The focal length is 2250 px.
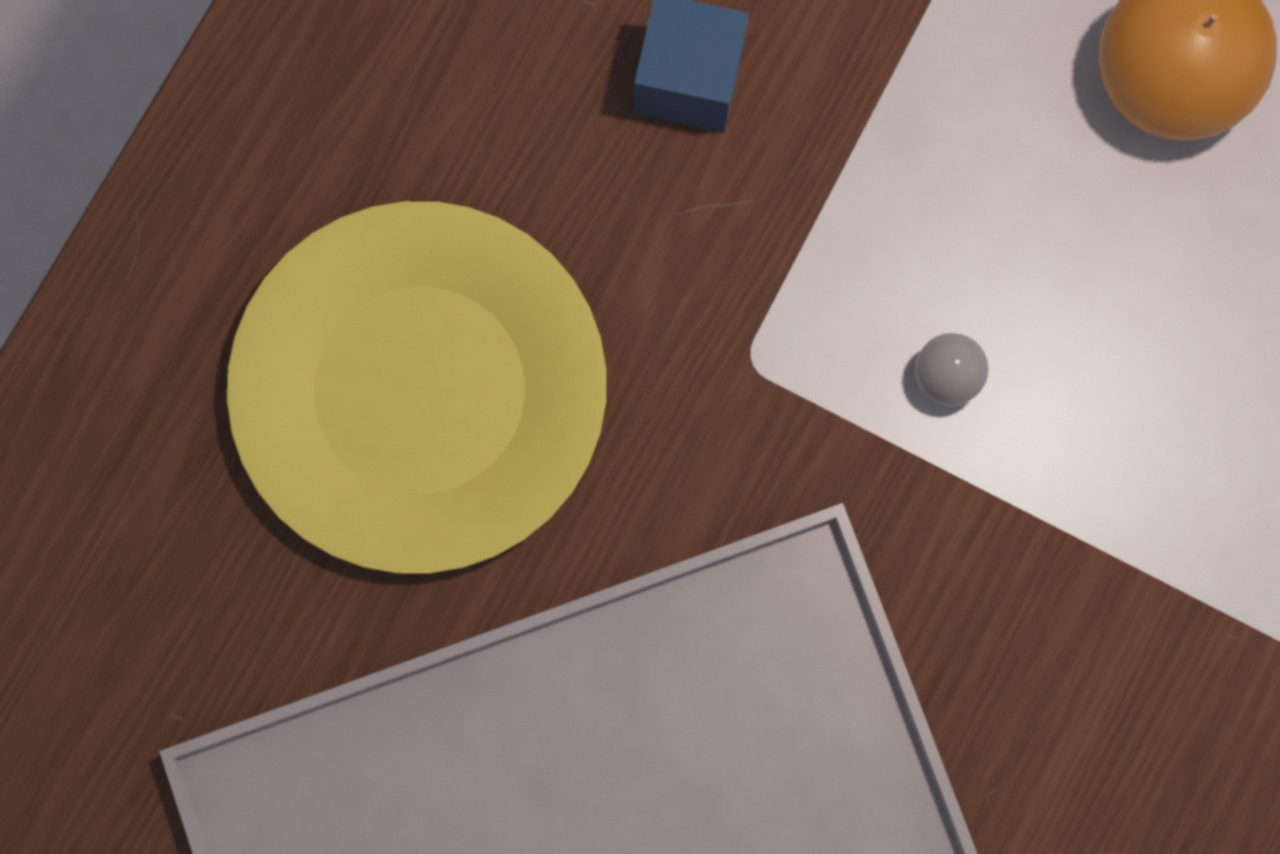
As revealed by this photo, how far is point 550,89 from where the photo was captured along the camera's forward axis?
3.265 feet

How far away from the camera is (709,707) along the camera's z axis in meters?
0.946

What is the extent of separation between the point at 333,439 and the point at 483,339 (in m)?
0.077

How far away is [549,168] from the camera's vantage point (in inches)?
38.93

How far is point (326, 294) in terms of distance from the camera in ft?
3.176

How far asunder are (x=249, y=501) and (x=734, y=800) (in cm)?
24.2

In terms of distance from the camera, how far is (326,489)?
95.3cm

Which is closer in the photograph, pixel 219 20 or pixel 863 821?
pixel 863 821

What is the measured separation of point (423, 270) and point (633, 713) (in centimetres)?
21.1

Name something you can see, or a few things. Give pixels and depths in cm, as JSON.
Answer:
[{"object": "ball", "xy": [952, 369], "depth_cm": 94.4}, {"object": "cube", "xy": [690, 63], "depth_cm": 95.5}]

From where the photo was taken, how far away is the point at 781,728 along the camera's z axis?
0.945 meters

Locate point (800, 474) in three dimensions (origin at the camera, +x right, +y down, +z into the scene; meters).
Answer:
(0.069, 0.020, 0.967)

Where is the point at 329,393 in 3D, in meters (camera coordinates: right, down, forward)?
(-0.133, -0.014, 0.966)

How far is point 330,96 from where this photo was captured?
0.993 metres

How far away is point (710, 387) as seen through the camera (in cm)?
97.3

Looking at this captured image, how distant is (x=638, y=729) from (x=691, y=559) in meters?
0.075
